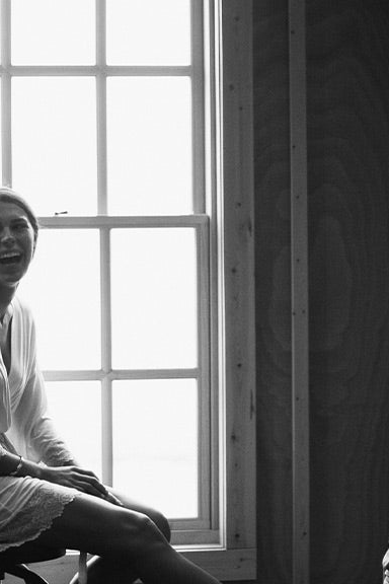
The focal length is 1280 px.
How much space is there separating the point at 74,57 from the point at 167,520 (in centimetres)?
144

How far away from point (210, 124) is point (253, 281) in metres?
0.50

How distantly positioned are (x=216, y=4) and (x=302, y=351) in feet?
3.56

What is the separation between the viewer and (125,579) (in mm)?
3379

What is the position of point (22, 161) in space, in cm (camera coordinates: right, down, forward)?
(-53, -40, 390)

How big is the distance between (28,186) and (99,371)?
0.61 meters

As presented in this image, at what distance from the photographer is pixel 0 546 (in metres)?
3.16

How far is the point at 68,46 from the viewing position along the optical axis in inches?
154

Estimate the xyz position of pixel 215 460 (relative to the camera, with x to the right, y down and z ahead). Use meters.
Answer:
(0.06, 0.52, 3.96)

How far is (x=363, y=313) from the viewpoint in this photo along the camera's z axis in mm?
3956

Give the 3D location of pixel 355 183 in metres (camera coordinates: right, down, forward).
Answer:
(0.50, -0.34, 3.95)

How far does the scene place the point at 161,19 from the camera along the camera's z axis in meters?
3.97

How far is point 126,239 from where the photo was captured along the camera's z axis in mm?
3941

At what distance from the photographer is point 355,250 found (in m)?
3.95

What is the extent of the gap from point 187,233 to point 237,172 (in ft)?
0.85

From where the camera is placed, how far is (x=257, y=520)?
3.90m

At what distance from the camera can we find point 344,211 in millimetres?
3950

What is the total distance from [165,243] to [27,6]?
85 centimetres
